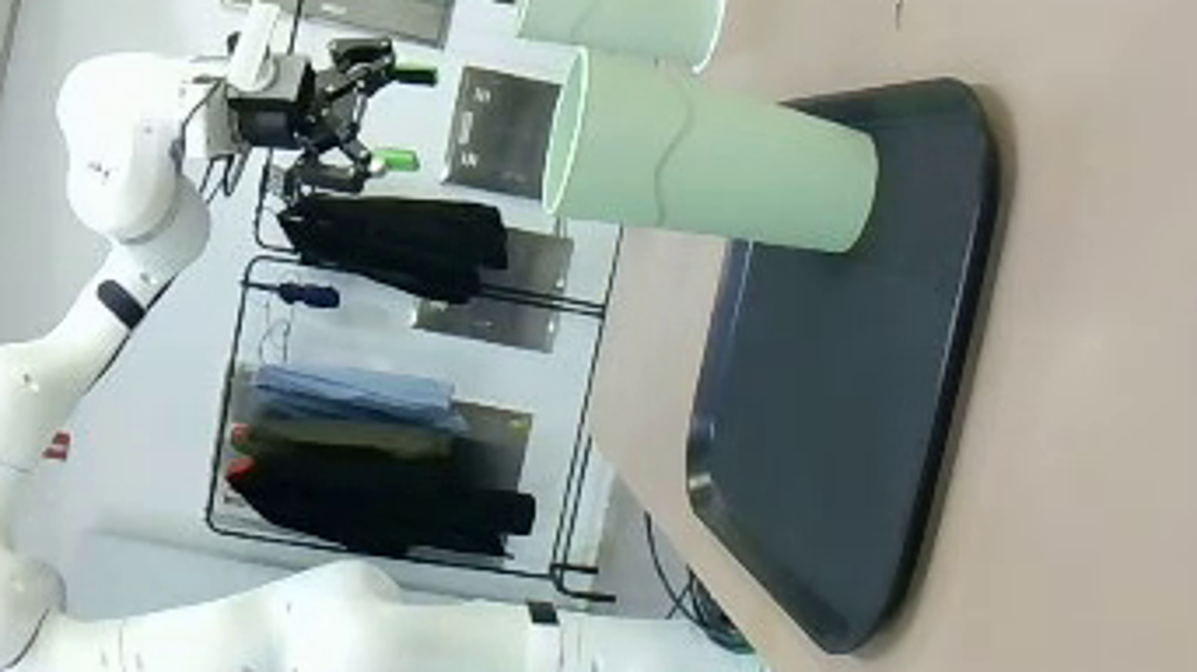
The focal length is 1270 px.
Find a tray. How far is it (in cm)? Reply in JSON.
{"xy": [841, 376], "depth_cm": 63.1}
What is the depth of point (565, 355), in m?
4.45
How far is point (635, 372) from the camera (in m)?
1.08
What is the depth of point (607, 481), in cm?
450.7
